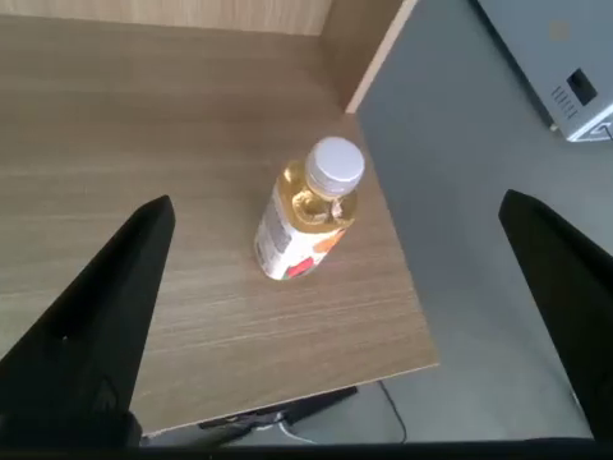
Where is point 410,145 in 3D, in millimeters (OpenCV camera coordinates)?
(398, -324, 1592)

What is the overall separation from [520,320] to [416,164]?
2.174 ft

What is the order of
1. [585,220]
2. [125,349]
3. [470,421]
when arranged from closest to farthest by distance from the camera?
[125,349] → [470,421] → [585,220]

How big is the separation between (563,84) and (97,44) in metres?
1.939

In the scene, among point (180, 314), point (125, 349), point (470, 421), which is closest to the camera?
point (125, 349)

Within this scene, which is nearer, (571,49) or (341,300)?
(341,300)

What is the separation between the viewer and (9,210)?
0.357 metres

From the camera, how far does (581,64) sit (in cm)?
171.2

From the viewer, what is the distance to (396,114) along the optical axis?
1628 millimetres

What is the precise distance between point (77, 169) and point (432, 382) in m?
1.186

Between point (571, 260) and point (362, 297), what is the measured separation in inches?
14.56

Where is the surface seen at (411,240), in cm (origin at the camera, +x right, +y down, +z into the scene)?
(36.3, 3.8, 143.6)

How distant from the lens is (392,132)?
5.214ft

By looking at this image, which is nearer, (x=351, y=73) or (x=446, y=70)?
(x=351, y=73)

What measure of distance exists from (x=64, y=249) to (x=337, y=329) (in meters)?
0.269

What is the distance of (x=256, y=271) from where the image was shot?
0.424 meters

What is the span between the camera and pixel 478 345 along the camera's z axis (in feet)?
4.484

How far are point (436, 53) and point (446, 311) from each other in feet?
3.762

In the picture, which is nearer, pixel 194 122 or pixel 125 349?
pixel 125 349

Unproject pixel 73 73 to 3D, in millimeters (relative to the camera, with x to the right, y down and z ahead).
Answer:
(-238, -160, 419)

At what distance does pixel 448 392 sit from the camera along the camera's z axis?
50.19 inches

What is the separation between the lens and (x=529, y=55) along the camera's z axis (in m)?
1.886

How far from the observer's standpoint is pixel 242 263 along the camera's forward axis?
42.2 centimetres
